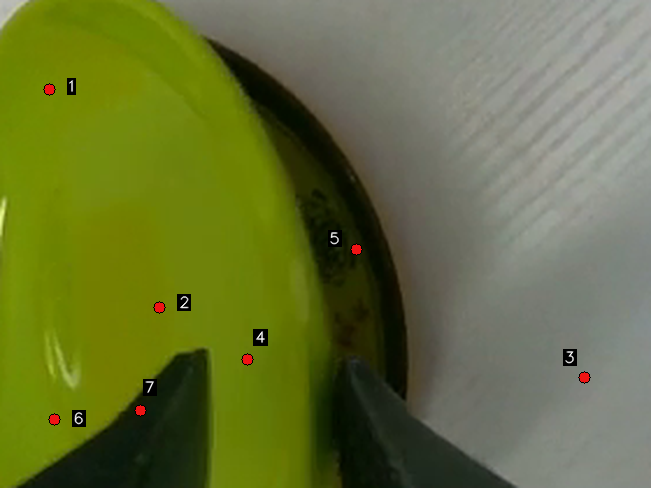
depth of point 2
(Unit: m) Approx. 0.200 m
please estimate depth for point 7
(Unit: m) Approx. 0.119 m
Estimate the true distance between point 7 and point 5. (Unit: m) Approx. 0.088 m
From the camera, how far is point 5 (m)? Approx. 0.198 m
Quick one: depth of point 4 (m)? Approx. 0.180 m
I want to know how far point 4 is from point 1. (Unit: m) Approx. 0.076 m
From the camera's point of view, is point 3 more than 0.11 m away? Yes
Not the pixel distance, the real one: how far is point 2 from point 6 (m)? Approx. 0.041 m
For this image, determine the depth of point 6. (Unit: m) Approx. 0.212 m
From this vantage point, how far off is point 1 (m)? Approx. 0.200 m
